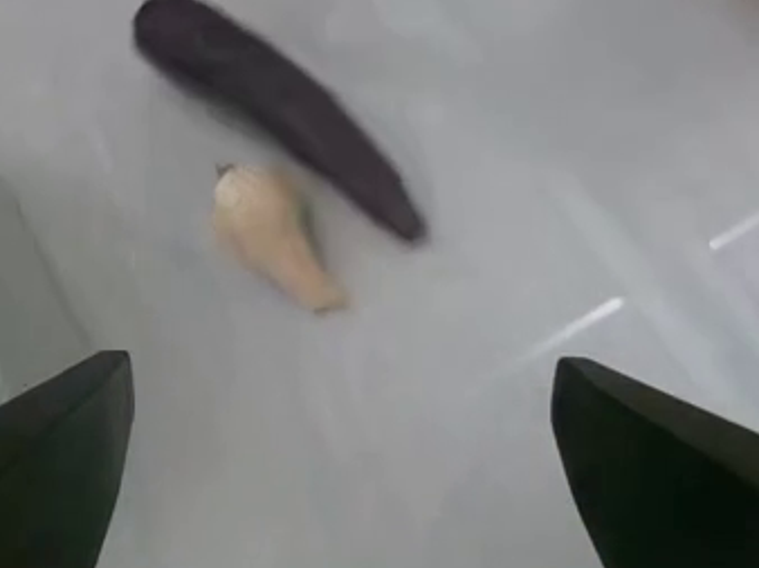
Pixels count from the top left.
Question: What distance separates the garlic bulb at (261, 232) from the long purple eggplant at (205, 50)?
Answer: 8.5 centimetres

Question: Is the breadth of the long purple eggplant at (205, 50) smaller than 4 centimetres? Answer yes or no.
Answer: yes

